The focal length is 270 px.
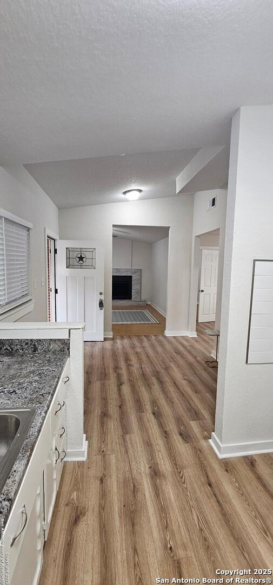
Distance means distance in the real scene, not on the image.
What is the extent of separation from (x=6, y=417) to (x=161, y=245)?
6923mm

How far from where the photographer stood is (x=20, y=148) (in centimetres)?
201

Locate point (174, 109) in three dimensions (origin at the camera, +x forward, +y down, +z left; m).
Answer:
(1.67, -1.13, -0.24)

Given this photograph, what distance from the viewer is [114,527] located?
4.83 feet

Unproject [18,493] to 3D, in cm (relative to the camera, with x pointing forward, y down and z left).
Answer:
(78, 58, 34)

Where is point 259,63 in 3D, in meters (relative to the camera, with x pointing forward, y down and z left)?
(1.35, -1.14, -0.61)

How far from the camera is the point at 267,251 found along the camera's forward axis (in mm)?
1923

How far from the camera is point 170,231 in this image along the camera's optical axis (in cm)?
521

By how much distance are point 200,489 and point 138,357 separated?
2396 mm

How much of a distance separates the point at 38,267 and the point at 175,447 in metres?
2.43

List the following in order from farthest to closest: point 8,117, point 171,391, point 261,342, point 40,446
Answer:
point 171,391 → point 261,342 → point 8,117 → point 40,446

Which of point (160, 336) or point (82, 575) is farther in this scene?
point (160, 336)

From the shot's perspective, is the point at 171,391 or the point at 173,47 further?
the point at 171,391

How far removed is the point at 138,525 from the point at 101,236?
4235 millimetres

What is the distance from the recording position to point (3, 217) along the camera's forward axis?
2.17 meters

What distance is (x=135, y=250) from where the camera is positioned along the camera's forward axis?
29.7 ft

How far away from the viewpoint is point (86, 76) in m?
1.29

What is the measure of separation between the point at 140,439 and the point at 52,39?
2.49m

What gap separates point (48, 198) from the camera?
3.92 meters

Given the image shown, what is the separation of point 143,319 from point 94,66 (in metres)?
5.77

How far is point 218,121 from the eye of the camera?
194cm

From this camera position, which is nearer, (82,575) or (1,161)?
(82,575)

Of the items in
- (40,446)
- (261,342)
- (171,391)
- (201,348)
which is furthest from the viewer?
(201,348)
